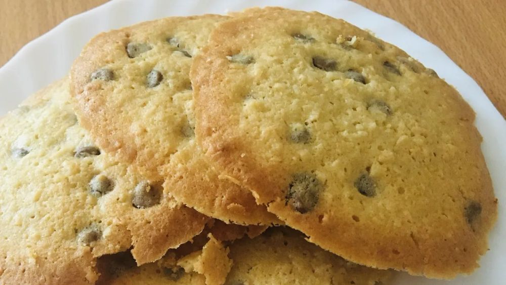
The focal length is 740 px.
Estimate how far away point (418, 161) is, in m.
0.191
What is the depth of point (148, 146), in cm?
18.6
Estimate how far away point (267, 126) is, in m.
0.182
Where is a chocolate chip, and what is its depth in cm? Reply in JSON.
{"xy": [304, 192], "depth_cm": 17.6}
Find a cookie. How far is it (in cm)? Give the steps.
Position in the image: (347, 139)
Opposite edges: (210, 43), (486, 241)
Size in the image = sqrt((486 - 210)^2 + (241 - 43)^2) = 340 px
Real size: about 8.6 cm
Distance = focal length * real size / size in the image = 740 * 8.6 / 340 = 18.7 cm
